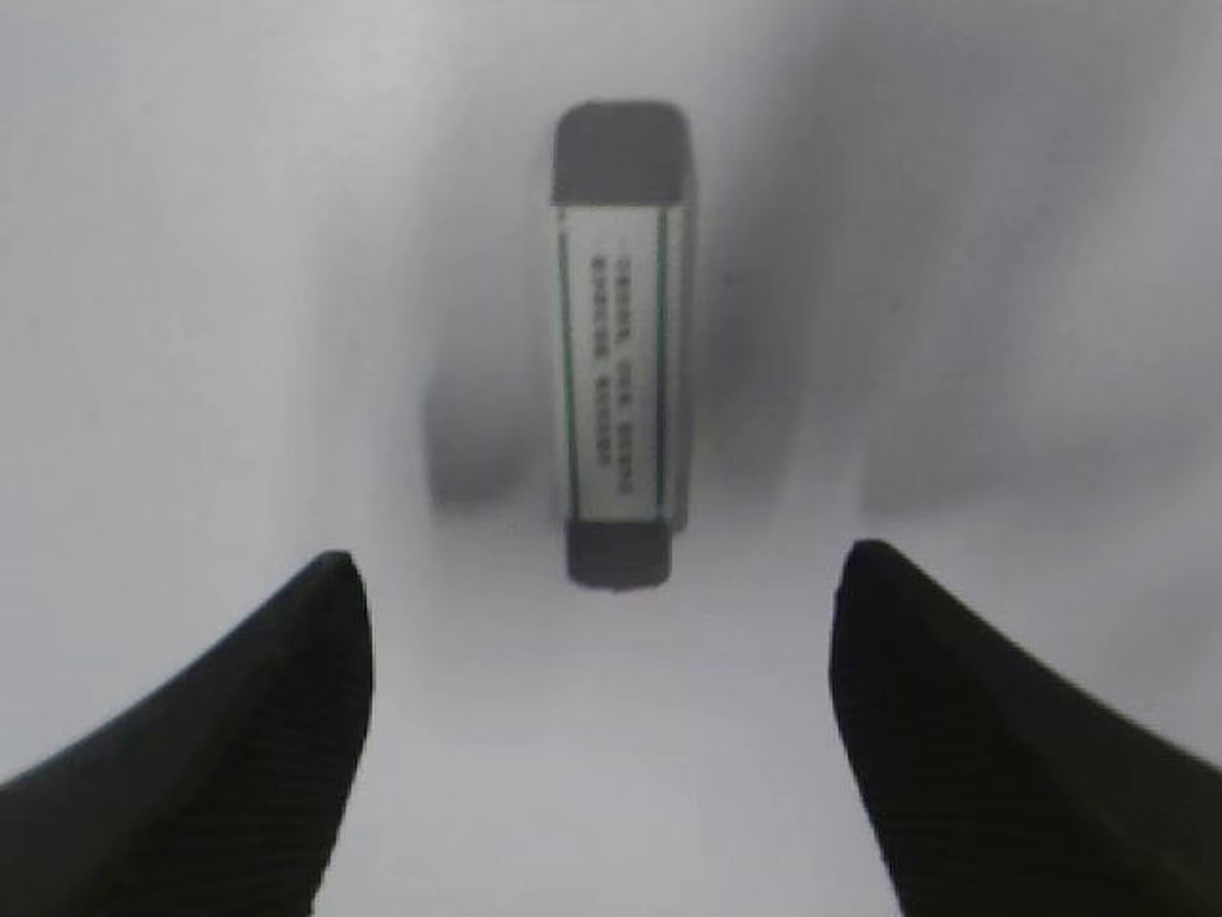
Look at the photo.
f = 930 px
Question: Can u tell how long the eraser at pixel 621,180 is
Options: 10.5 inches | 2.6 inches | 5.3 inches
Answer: 2.6 inches

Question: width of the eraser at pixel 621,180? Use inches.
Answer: 0.6 inches

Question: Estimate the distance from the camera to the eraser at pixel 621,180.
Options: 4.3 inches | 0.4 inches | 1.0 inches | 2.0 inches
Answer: 4.3 inches

